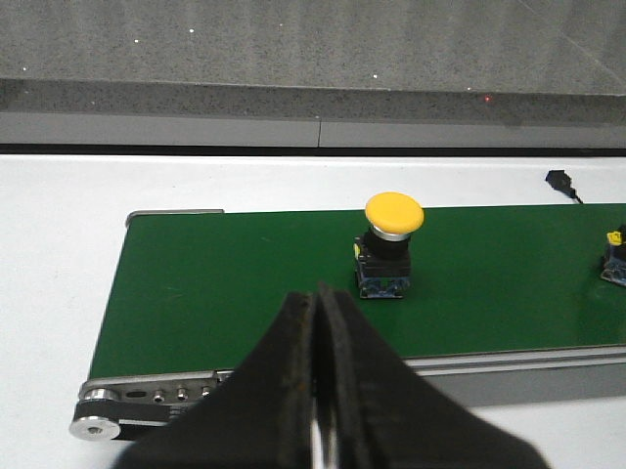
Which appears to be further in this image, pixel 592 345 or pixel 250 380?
pixel 592 345

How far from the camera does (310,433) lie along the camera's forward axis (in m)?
0.072

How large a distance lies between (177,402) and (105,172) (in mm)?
346

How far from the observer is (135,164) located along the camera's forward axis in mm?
574

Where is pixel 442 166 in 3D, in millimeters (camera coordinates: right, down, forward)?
(162, -58, 606)

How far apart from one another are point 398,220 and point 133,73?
37.7 cm

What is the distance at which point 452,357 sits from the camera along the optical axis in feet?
1.051

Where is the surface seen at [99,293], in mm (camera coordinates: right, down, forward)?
(-189, 71, 426)

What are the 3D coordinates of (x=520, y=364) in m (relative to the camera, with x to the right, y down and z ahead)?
(0.141, 0.104, 0.329)

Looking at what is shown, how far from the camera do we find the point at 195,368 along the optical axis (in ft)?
0.988

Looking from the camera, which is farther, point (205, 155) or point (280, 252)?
point (205, 155)

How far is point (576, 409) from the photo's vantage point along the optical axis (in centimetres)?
36.7

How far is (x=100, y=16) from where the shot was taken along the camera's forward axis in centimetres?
66.0

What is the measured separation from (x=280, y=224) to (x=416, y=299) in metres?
0.130

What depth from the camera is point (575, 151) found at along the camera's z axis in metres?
0.647

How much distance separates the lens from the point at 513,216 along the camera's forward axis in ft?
1.421

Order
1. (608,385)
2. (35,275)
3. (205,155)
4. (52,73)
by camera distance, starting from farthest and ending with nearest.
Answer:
(205,155) > (52,73) > (35,275) > (608,385)

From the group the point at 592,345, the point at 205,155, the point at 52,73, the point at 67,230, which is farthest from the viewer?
the point at 205,155

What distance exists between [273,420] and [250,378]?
0.045ft

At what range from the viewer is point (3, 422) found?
33.6 cm

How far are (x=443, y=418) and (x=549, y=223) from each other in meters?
0.410

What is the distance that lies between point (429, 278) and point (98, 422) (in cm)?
24.2

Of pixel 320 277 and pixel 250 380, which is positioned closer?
pixel 250 380
